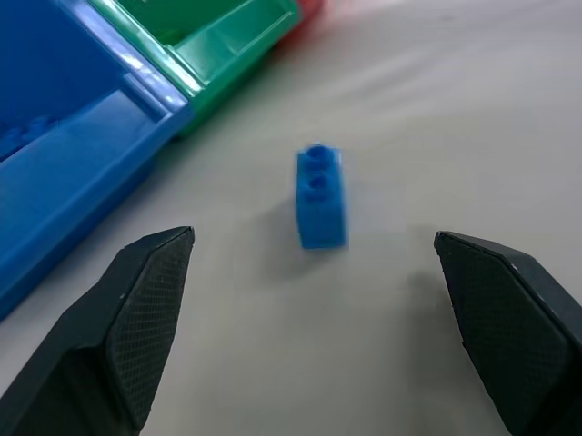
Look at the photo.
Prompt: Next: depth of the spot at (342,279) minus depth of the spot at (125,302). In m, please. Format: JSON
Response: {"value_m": 0.053}

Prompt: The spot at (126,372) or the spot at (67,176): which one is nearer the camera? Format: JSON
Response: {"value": "spot at (126,372)"}

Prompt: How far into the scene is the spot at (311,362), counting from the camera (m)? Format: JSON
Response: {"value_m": 0.096}

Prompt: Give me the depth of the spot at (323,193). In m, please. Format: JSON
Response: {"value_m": 0.111}

